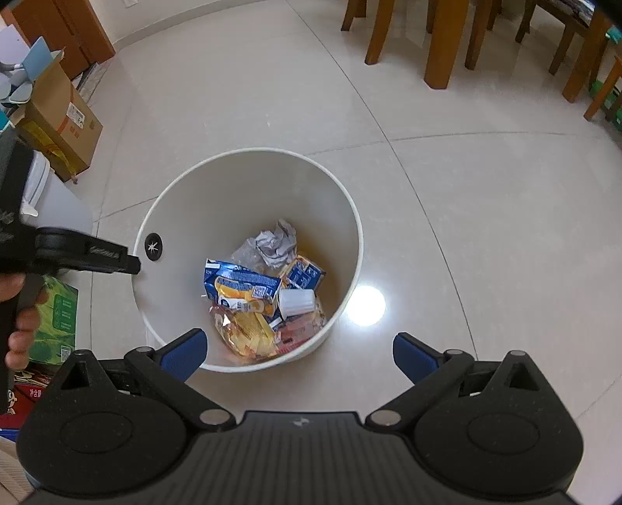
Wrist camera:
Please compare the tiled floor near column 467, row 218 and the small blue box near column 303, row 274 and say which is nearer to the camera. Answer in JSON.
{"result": "small blue box"}
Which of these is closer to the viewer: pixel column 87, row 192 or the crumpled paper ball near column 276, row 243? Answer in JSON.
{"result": "crumpled paper ball near column 276, row 243"}
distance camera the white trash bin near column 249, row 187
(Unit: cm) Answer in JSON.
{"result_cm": 33.0}
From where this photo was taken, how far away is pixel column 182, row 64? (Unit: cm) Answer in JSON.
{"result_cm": 85.3}
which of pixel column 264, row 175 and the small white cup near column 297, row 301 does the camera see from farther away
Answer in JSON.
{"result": "small white cup near column 297, row 301"}
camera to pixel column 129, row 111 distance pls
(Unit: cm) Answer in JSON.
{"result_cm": 76.7}
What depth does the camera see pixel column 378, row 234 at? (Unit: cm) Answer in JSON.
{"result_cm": 51.8}
